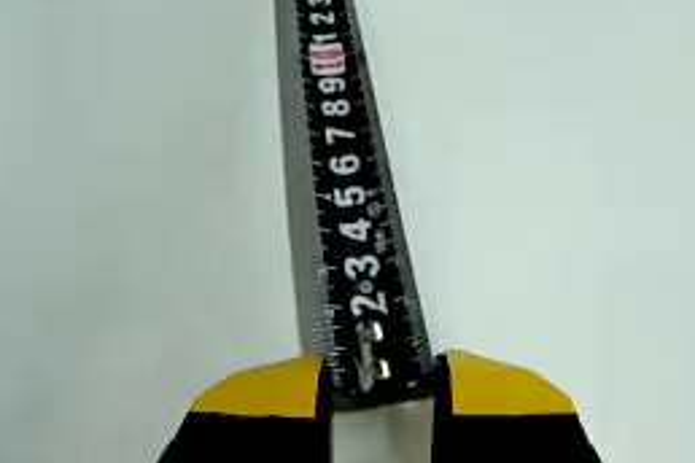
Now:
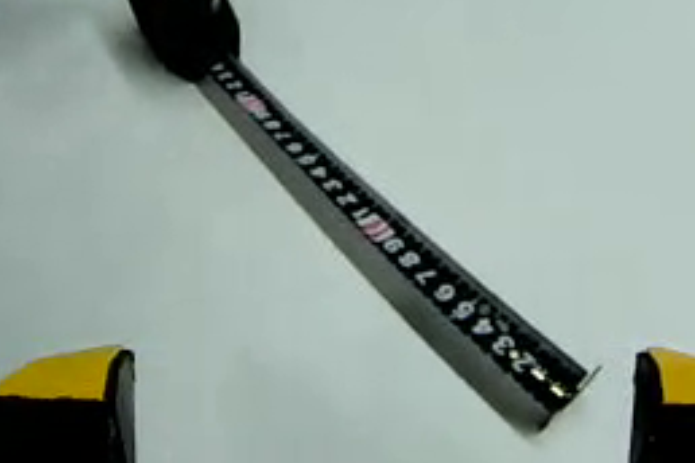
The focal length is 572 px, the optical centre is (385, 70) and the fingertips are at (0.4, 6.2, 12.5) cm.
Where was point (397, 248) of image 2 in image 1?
[332, 93]
